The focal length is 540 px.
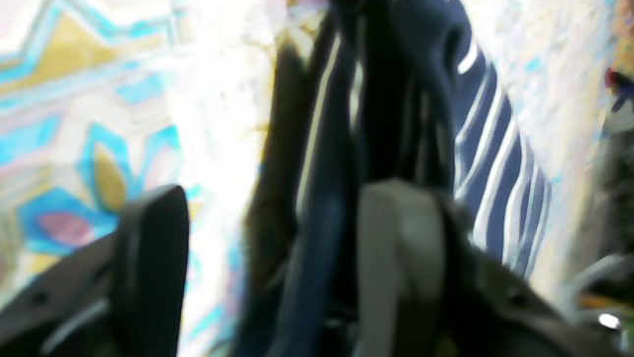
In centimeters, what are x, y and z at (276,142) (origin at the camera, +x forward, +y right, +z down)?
(19.7, -1.5, -1.3)

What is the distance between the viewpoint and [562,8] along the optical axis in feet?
1.805

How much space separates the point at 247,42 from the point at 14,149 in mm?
83

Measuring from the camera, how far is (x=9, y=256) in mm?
118

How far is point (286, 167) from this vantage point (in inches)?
8.02

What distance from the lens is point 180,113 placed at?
0.158 metres

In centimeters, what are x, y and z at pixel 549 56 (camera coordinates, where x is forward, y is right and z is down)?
(54.6, 22.4, -11.5)

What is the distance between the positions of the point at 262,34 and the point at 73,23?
0.069m

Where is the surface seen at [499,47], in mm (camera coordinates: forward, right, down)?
(403, 130, -91)

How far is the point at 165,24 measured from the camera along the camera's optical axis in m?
0.150

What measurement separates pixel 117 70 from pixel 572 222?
88.8cm

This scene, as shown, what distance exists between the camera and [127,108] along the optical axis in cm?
14.3

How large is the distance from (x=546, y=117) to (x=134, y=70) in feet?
1.706

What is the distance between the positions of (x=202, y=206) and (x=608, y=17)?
79.8 centimetres

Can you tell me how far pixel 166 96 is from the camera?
15.3 cm

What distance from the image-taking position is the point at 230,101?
175 mm

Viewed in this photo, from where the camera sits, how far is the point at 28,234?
4.79 inches
